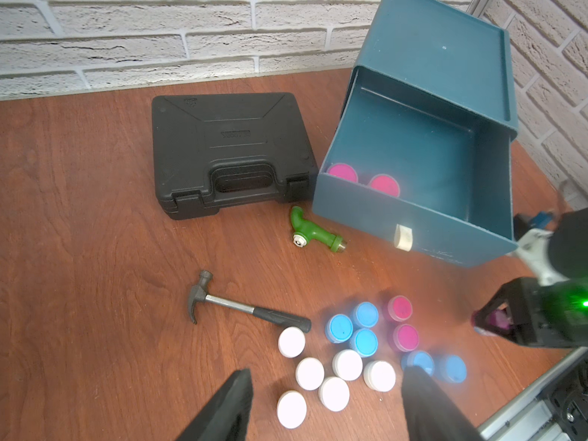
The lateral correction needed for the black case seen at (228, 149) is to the left.
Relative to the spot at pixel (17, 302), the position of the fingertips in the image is lower.
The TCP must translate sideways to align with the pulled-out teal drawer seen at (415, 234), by 0.082 m right.
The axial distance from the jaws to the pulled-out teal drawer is 0.152 m.
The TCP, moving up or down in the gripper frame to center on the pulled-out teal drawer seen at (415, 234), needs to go 0.022 m down.
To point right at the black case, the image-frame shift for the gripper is up.
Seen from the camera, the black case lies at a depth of 0.386 m.
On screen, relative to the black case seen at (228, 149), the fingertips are lower.
